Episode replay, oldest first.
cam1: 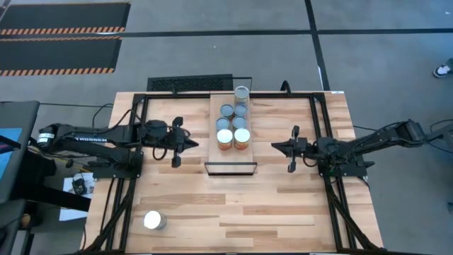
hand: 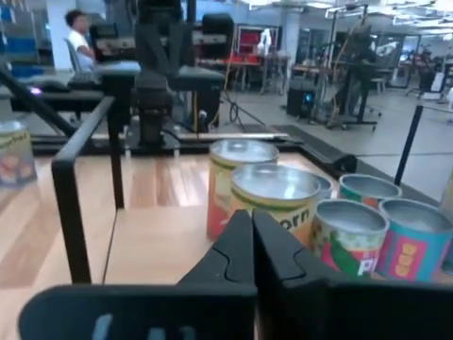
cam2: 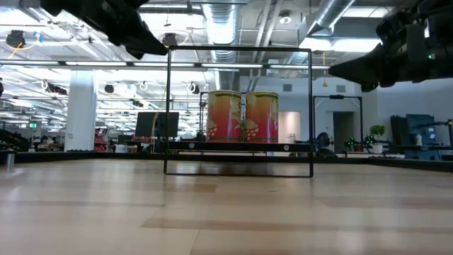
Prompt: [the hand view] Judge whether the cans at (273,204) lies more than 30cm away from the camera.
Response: No

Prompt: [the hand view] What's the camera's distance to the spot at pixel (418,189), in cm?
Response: 280.2cm.

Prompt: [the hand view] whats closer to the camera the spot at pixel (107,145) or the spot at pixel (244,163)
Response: I'd say the spot at pixel (244,163).

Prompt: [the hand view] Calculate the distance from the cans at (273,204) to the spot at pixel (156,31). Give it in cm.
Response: Approximately 28.5cm.

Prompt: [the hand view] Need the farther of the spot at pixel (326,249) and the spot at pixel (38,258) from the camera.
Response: It would be the spot at pixel (38,258).

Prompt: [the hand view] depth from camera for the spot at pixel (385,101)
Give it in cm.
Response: The camera is 461.2cm from the spot at pixel (385,101).

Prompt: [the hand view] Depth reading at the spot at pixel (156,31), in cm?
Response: The camera is 38.1cm from the spot at pixel (156,31).

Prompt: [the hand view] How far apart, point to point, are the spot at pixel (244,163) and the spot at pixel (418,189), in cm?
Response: ~305.3cm

